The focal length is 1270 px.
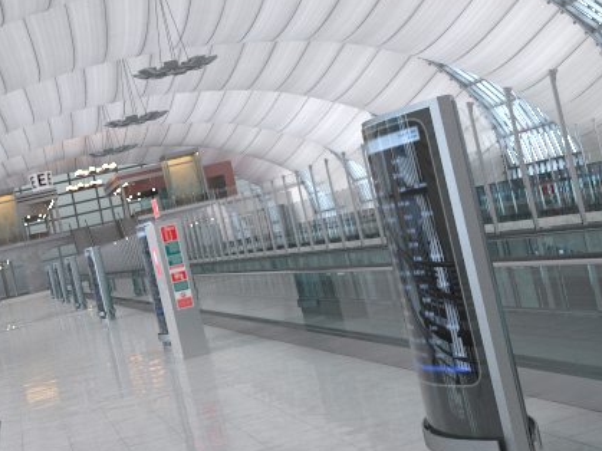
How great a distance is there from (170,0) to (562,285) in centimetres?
5611

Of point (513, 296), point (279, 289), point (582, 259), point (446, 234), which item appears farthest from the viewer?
point (279, 289)

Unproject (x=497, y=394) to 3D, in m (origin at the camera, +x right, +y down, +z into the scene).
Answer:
(0.91, 0.79, 6.01)

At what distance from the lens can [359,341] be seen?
12304 millimetres

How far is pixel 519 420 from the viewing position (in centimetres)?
599

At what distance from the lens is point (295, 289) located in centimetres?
1507

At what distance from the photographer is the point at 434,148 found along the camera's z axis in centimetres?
602

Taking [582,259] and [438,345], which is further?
[582,259]

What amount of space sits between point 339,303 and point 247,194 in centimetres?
1145

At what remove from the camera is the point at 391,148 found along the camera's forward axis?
629 centimetres

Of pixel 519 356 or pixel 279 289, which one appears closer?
pixel 519 356

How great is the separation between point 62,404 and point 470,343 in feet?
29.7

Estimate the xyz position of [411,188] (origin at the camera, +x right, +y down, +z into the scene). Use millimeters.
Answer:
(531, -176, 6205)

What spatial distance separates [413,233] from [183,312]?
34.5ft

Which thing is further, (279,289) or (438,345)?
(279,289)

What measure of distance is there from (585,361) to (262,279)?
30.9ft

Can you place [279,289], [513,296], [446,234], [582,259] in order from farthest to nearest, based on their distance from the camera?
1. [279,289]
2. [513,296]
3. [582,259]
4. [446,234]

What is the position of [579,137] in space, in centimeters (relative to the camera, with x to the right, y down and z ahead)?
(226, -72, 1057)

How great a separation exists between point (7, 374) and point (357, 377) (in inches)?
440

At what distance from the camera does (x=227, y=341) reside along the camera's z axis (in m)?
17.8

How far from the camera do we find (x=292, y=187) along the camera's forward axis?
68.0 feet

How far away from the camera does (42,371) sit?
19.9m

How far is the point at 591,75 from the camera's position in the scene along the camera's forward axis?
10.2 meters
